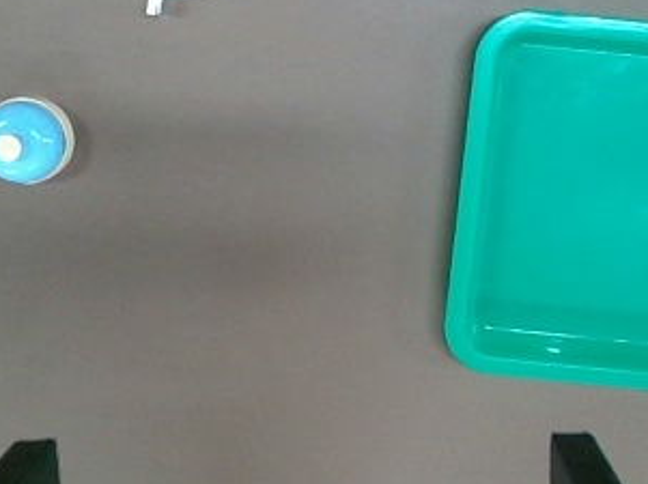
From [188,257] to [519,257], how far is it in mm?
249

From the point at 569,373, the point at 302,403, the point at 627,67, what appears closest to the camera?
the point at 627,67

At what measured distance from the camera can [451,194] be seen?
61.3cm

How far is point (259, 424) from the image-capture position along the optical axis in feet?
2.22

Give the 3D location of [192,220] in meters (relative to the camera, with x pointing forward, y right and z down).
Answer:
(0.633, -0.098, -0.017)

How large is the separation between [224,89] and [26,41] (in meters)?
0.15

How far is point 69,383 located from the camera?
0.68 m

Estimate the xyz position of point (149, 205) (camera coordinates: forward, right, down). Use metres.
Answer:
(0.633, -0.130, -0.029)

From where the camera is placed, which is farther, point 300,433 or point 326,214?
point 300,433

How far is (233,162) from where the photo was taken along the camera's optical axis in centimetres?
61.8

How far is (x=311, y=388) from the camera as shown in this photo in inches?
26.16

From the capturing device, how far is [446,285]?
63.3cm

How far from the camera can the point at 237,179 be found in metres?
0.62

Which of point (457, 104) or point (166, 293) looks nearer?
point (457, 104)

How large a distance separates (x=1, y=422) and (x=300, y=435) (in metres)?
0.24

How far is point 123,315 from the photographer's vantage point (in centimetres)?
65.9

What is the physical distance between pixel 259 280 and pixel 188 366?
0.09 m

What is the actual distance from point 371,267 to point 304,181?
0.271 feet

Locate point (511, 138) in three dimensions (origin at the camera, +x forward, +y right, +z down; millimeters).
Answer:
(599, 137, -76)

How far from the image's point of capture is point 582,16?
22.43 inches

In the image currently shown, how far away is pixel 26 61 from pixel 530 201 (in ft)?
1.26

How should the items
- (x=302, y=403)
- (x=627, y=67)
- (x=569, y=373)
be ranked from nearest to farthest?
(x=627, y=67), (x=569, y=373), (x=302, y=403)

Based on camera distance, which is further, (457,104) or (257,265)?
(257,265)
